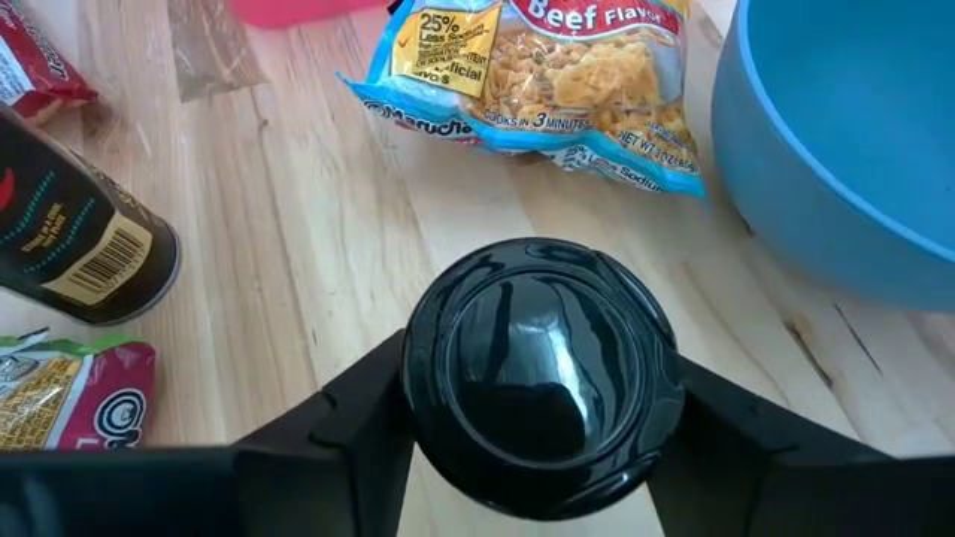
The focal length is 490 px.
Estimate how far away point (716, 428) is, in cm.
6.8
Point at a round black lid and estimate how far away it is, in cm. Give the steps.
Location: (542, 378)
Opposite edges: (407, 402), (672, 355)
Span in the image = sqrt((672 - 407)^2 + (402 - 355)^2) = 269 px
Physical span ≈ 4.2 cm
Depth = focal length * physical span / span in the image = 490 * 4.2 / 269 = 7.7 cm
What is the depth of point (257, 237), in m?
0.200
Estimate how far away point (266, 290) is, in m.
0.191
